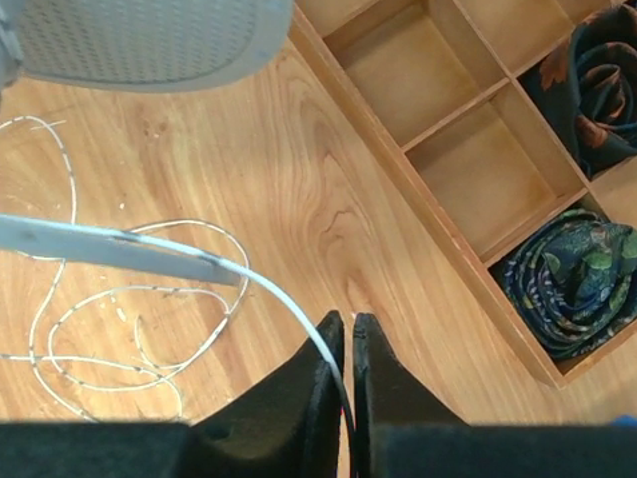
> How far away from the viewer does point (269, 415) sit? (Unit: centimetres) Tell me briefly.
Along the camera's viewing axis, point (269, 415) is 8.1 centimetres out.
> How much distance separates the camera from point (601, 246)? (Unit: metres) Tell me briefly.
The range from the camera to point (601, 246) is 0.310 metres.
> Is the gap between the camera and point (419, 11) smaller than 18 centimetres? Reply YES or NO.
NO
